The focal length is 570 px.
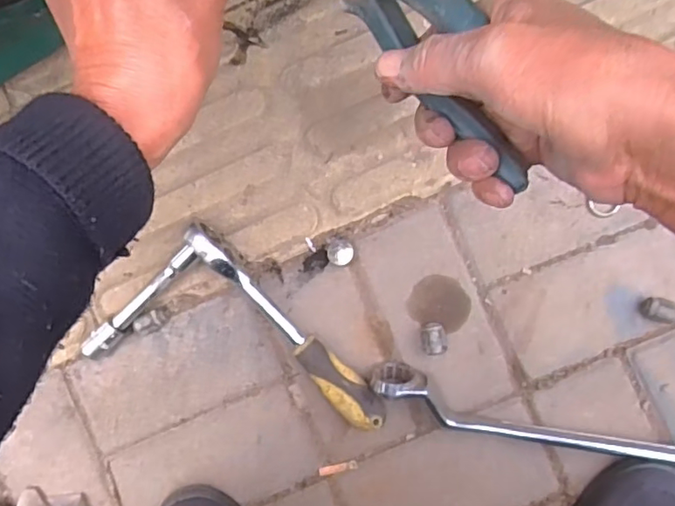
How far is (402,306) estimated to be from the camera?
1.764 ft

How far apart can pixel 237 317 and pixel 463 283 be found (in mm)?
217

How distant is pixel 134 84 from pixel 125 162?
0.033m

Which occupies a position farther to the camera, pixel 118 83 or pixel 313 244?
pixel 313 244

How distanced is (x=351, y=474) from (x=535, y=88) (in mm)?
440

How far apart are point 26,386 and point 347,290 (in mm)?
351

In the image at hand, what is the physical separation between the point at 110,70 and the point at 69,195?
0.188 feet

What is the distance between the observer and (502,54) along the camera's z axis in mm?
200

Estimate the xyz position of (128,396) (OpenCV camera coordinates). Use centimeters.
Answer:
(-20.2, 13.9, 55.5)

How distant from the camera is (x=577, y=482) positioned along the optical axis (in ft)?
1.720

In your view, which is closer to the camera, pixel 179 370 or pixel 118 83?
pixel 118 83

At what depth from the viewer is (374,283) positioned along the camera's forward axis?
0.544 meters

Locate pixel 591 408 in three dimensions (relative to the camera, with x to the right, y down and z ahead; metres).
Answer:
(0.235, 0.144, 0.527)

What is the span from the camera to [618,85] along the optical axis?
0.184 m

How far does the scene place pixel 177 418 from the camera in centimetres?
55.2

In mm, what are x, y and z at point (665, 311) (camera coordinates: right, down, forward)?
(292, 52, 506)

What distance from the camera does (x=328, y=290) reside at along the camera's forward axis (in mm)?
547

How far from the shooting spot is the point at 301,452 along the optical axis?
545 millimetres

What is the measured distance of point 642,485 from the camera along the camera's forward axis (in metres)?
0.476

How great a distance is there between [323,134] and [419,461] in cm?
32.3
